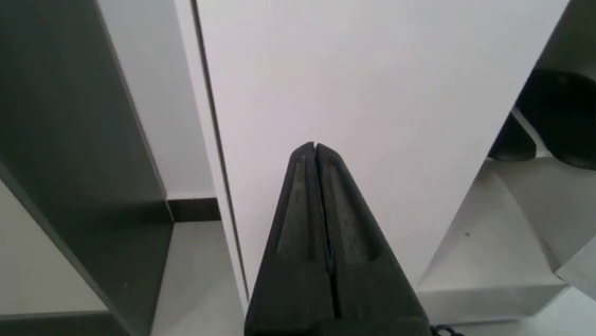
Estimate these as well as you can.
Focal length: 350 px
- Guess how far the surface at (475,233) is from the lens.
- It's 22 in away.
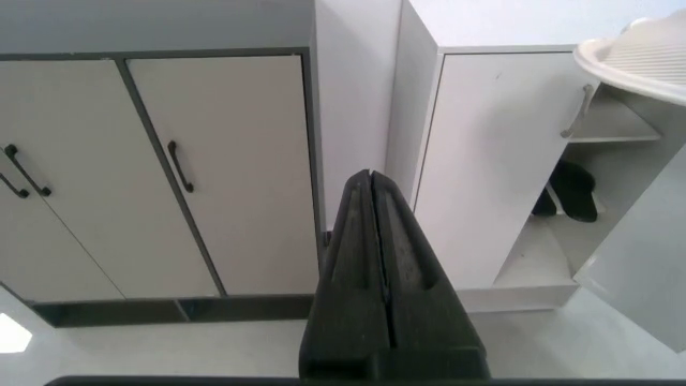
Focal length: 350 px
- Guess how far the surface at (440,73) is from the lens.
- It's 19 in away.
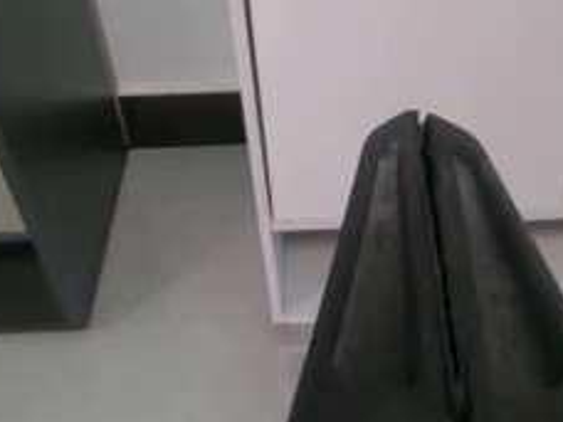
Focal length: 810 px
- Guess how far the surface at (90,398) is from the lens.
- It's 27 in away.
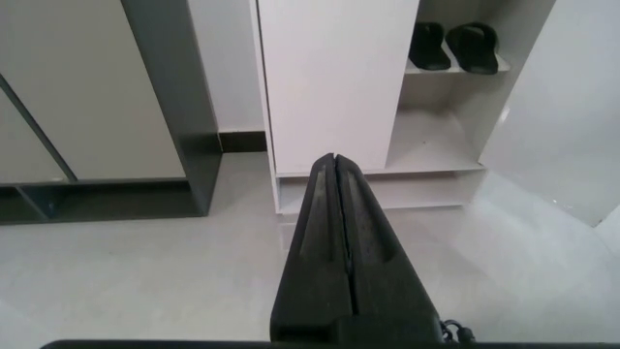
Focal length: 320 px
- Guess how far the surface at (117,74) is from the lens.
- It's 20 in away.
